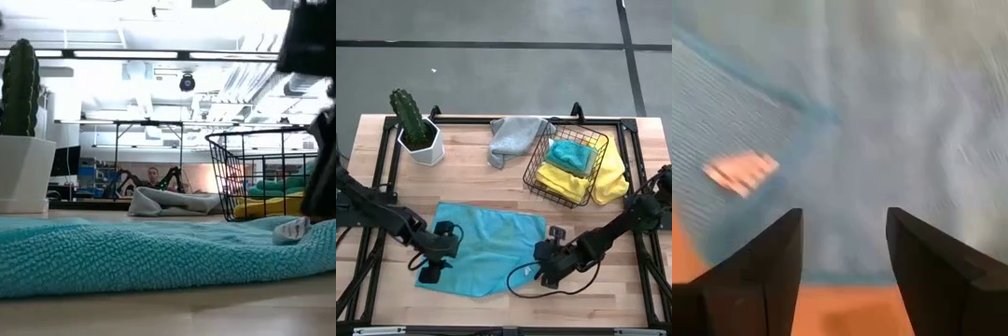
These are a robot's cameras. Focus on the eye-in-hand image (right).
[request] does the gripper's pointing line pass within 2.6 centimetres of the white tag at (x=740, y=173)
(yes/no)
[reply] no
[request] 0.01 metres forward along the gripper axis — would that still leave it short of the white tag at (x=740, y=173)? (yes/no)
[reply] yes
